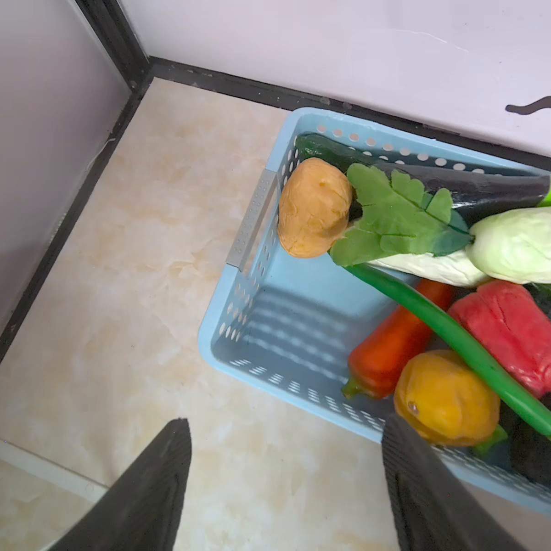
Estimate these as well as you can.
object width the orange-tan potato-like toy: 0.057 meters
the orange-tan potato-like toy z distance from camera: 0.242 meters
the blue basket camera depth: 0.290 meters
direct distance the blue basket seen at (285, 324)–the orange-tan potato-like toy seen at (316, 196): 0.116 meters
